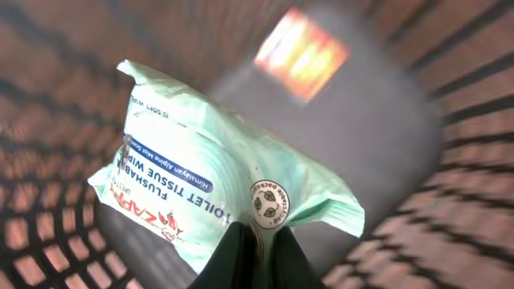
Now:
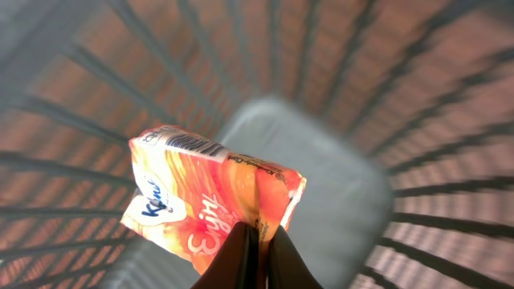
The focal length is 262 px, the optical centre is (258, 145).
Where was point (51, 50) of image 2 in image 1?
out of view
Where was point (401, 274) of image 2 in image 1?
[491, 223]
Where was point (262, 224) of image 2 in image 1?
moved
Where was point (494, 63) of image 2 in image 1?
out of view
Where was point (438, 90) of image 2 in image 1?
out of view
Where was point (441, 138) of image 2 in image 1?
out of view
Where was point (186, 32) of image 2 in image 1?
out of view
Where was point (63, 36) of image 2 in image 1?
out of view
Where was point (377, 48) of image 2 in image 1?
out of view
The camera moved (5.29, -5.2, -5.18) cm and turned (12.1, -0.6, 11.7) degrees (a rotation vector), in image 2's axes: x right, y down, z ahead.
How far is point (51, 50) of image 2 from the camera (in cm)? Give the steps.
Match in image 1: out of view, so can't triangulate
Estimated depth ≈ 13.8 cm
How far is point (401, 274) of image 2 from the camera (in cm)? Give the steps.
Match in image 1: (491, 223)
Lens distortion: small
With the camera's turn undone = (491, 223) rotated by (-12.1, 0.6, -11.7) degrees = (530, 233)
Shift in x = 530 - 401 = 129 px
Pixels from centre = 530 - 258 = 272 px
Depth = (focal length * move right - pixels from centre * move ahead) / shift = (262 * 5.29 - 272 * (-5.18)) / 129 = (1385.98 - (-1408.96)) / 129 = 2794.94 / 129 = 21.7 cm
